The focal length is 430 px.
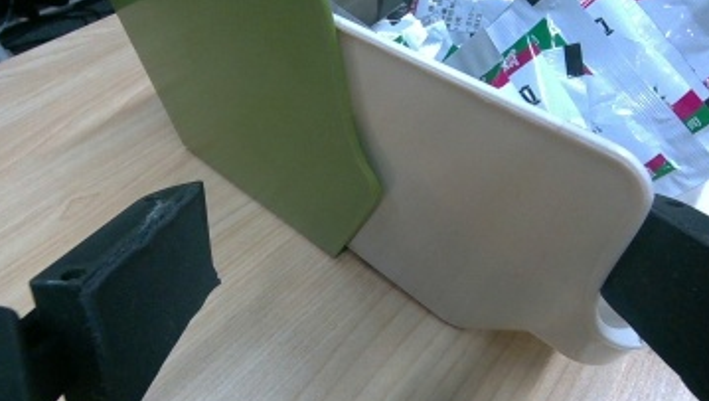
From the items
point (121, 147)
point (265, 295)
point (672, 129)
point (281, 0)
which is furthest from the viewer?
point (121, 147)

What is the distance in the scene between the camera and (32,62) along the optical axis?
12.72 inches

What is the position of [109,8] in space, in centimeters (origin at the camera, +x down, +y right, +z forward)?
(-75.0, -95.6, 166.5)

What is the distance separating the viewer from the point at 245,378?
0.163m

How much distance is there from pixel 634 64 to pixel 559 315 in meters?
0.093

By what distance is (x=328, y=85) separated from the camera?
10.9cm

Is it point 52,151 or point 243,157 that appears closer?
point 243,157

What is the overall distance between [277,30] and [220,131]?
87 millimetres

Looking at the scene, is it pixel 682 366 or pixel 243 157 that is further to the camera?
pixel 243 157

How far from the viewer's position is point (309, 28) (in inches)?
3.99

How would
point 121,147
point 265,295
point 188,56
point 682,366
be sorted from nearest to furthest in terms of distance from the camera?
point 682,366
point 188,56
point 265,295
point 121,147

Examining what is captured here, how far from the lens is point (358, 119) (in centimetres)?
11.6

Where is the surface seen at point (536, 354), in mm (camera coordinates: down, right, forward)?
(58, 68, 160)

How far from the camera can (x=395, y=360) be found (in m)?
0.163

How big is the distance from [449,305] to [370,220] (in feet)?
0.137

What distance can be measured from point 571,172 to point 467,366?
110 mm

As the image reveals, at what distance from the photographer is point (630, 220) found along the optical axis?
71 millimetres

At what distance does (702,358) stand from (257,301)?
153 mm

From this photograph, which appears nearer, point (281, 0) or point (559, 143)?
point (559, 143)

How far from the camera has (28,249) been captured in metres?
0.210

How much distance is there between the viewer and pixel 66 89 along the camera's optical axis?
0.297 m

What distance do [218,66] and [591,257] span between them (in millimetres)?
128

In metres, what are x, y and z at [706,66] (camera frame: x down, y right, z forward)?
(-0.046, 0.119, 0.141)
